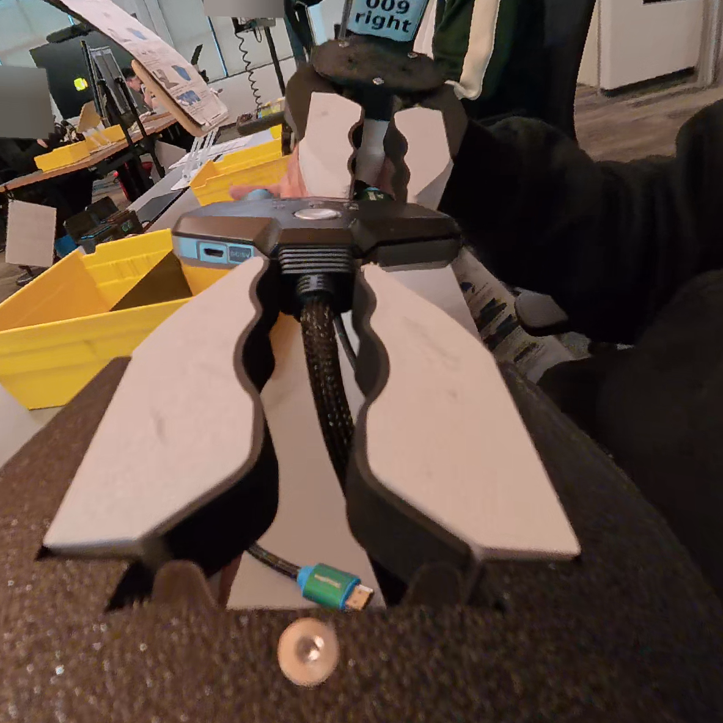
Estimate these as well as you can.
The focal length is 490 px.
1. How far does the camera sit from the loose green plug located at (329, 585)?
Its depth is about 26.8 centimeters.
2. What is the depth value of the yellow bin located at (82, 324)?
Looks like 41.0 centimeters.
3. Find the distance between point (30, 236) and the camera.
Looks like 308.2 centimeters.
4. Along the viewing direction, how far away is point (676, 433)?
About 26.1 centimeters.
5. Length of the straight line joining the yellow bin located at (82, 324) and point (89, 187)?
approx 362.3 centimeters
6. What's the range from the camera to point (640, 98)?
About 350.0 centimeters.
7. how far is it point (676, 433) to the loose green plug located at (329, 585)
~18.8 centimeters
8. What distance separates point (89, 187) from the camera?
Approximately 331.1 centimeters.
